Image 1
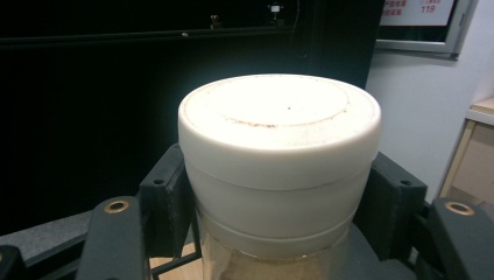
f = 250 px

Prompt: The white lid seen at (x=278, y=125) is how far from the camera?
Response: 65 millimeters.

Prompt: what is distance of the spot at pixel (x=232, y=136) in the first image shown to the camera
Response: 62 millimeters.

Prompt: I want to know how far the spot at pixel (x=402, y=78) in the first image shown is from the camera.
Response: 1256 millimeters.

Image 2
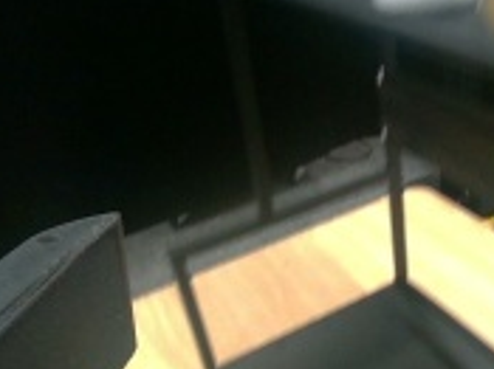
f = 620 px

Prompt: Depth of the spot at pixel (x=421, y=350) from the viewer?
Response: 416 millimeters.

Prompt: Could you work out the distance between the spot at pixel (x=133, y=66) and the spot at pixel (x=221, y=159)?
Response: 290 millimeters.

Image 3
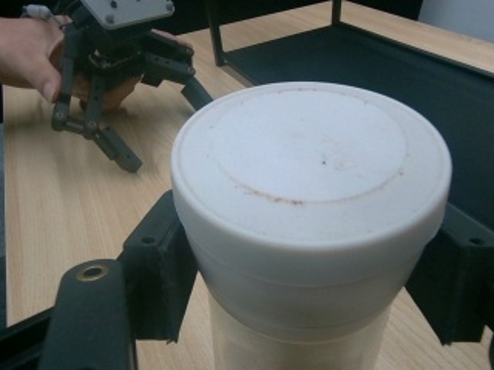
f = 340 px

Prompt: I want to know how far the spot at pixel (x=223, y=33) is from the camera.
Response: 475 millimeters.

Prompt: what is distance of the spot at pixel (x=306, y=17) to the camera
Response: 502 millimeters.

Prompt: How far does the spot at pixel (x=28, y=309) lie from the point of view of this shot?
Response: 187 millimeters.

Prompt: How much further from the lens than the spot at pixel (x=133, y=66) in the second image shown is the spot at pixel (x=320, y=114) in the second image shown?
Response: 224 millimeters.

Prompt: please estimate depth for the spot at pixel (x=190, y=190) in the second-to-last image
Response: 1457 millimeters.

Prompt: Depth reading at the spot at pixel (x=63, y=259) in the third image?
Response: 211 millimeters.

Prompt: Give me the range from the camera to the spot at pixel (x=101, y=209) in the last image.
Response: 242 millimeters.

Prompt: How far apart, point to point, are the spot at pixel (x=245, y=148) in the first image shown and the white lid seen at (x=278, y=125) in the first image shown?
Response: 12 millimeters.

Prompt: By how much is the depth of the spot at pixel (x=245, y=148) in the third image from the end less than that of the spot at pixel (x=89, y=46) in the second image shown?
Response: 1179 millimeters.

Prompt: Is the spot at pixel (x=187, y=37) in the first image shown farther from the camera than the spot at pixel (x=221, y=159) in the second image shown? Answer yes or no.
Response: No.

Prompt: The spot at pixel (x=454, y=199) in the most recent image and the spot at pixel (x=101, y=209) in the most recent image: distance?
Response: 236 millimeters.

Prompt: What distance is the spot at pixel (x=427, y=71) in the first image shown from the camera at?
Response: 1164 millimeters.

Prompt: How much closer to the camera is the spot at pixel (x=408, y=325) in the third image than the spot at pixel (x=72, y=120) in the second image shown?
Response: 1123 millimeters.

